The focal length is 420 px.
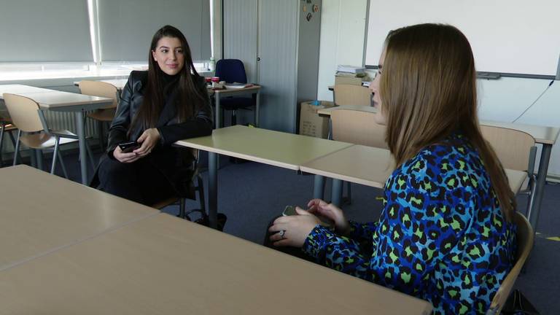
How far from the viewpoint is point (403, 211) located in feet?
2.62

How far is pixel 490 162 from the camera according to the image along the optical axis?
874 millimetres

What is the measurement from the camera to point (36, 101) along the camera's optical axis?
273cm

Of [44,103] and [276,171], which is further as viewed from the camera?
[276,171]

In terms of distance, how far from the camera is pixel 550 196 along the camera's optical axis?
3680 millimetres

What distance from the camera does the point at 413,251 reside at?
0.79 meters

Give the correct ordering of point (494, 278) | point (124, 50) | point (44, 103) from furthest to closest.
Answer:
1. point (124, 50)
2. point (44, 103)
3. point (494, 278)

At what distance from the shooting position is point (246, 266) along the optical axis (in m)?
0.84

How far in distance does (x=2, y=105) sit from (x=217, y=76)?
2.47 metres

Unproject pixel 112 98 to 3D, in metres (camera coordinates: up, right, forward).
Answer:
(0.47, -1.34, 3.36)

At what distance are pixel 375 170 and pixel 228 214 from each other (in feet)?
4.97

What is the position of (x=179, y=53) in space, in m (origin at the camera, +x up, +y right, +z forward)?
(0.53, -0.52, 2.16)

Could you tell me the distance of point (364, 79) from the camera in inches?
197

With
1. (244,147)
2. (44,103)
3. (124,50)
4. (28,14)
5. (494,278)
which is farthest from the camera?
(124,50)

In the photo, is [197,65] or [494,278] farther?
[197,65]

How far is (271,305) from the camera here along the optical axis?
2.34ft

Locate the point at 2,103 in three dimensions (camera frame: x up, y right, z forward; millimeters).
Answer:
(445, -2275, 3436)

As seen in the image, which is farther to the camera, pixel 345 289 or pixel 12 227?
pixel 12 227

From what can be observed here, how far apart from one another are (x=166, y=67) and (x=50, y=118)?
2.58 meters

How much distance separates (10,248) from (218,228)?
141 cm

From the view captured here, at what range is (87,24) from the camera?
14.2 feet

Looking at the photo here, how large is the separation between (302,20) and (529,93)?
2626mm

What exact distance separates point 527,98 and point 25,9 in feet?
15.9
